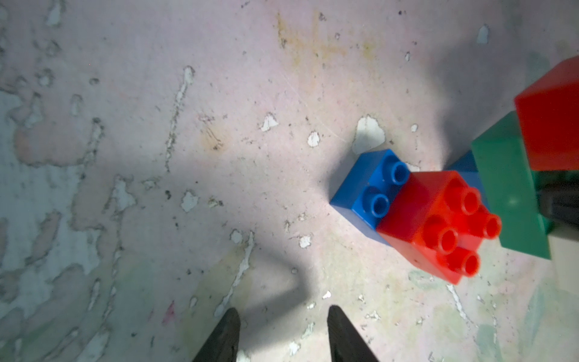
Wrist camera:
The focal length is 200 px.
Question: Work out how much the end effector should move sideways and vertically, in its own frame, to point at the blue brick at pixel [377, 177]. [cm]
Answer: Right 4.1 cm, up 5.4 cm.

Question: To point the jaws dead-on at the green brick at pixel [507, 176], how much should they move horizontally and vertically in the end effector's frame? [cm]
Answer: Right 10.0 cm, up 5.4 cm.

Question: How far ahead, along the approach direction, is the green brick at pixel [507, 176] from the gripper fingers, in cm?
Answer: Roughly 2.1 cm.

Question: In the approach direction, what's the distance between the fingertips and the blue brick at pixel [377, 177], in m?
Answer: Roughly 0.019 m.

